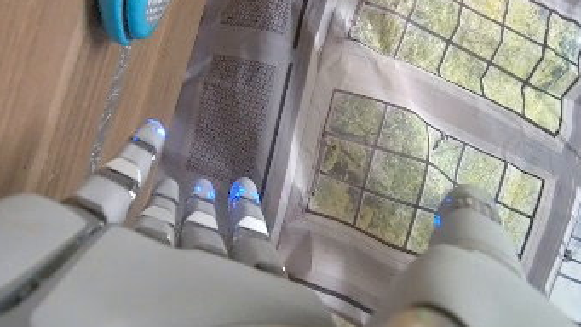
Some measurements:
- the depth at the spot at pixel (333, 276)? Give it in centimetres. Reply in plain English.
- The spot at pixel (333, 276) lies at roughly 54.0 cm from the camera.
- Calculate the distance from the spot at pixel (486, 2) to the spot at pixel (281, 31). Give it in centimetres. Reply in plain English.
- The spot at pixel (281, 31) lies at a distance from the spot at pixel (486, 2) of about 29.2 cm.
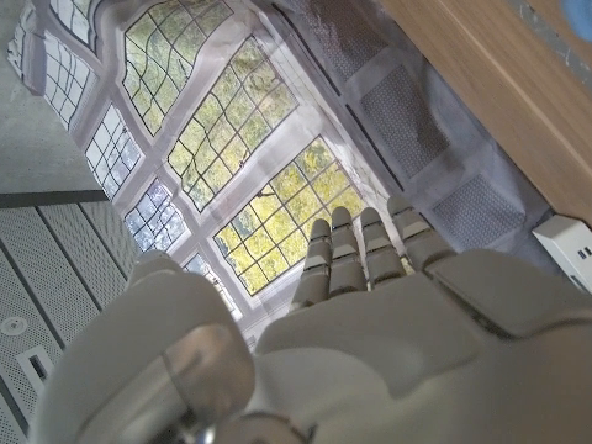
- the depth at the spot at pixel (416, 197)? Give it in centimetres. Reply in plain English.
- The spot at pixel (416, 197) lies at roughly 52.7 cm from the camera.
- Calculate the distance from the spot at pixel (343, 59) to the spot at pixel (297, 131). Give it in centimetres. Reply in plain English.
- The spot at pixel (297, 131) lies at a distance from the spot at pixel (343, 59) of about 14.3 cm.
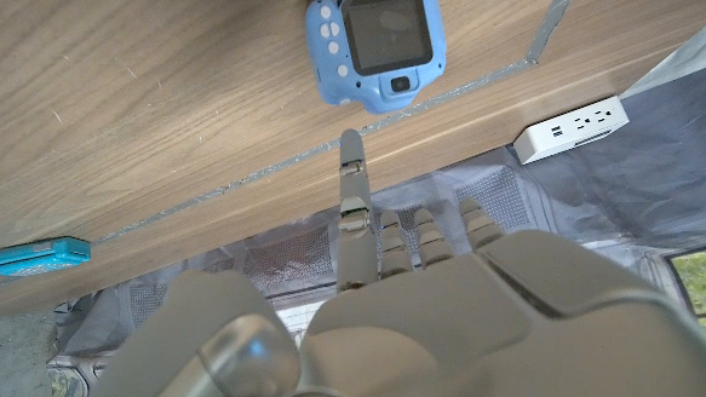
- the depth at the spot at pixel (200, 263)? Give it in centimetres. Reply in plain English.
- The spot at pixel (200, 263) lies at roughly 66.9 cm from the camera.
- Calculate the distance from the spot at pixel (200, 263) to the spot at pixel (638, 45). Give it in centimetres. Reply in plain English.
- The spot at pixel (638, 45) lies at a distance from the spot at pixel (200, 263) of about 84.7 cm.
